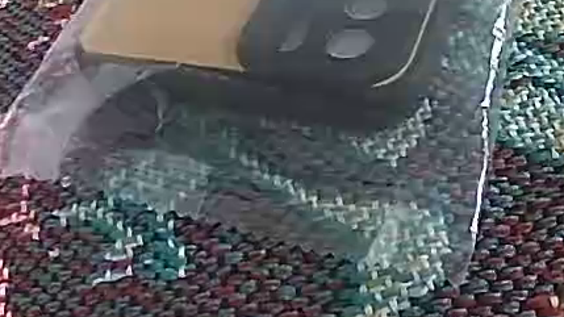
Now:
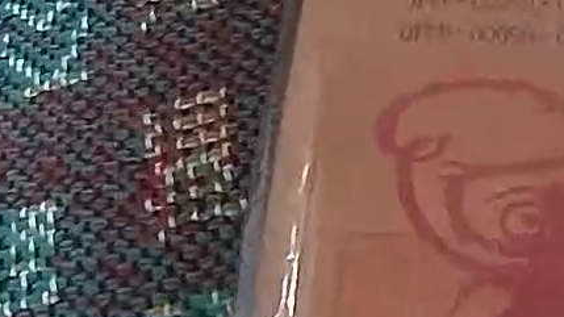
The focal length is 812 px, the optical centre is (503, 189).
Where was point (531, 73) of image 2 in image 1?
out of view
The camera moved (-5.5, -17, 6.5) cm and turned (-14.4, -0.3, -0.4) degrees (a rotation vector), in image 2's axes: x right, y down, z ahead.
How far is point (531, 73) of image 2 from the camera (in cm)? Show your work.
Match in image 1: out of view, so can't triangulate
Estimated depth ≈ 11.5 cm
